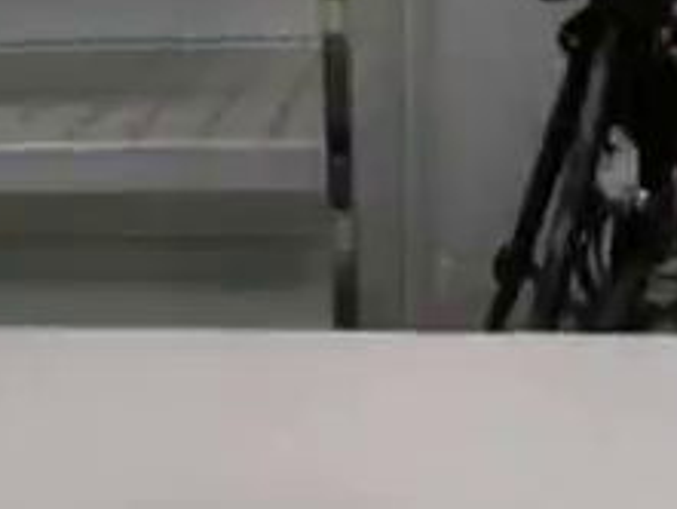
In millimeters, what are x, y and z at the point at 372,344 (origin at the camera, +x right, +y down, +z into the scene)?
(12, 33, 367)

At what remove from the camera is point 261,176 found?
80.5 centimetres

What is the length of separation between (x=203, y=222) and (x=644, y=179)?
577 mm

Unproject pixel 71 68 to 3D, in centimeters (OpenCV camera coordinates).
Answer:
(-27.8, -19.0, 110.8)

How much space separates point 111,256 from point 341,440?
39.03 inches

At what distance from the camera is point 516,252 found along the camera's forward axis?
118.8 cm

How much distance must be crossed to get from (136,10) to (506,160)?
1.545 ft

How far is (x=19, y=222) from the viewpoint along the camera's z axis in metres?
1.262

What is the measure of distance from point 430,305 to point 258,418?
1.034 metres

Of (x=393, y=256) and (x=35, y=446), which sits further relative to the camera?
(x=393, y=256)

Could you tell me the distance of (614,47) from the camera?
0.839m

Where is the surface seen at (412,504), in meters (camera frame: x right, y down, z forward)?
(0.021, 0.070, 0.279)

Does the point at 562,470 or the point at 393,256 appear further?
the point at 393,256

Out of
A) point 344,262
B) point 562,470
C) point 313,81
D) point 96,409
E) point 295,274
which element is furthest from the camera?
point 295,274

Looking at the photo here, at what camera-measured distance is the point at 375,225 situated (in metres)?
1.221

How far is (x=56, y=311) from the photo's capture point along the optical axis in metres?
1.304

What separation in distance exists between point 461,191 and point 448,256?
83 mm

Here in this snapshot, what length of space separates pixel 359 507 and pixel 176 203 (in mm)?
976

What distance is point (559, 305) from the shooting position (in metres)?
0.909

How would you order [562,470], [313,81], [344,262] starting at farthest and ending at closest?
[313,81] > [344,262] > [562,470]

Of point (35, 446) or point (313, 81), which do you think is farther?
point (313, 81)

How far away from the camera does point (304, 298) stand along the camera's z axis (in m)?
1.256

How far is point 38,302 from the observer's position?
4.260 ft
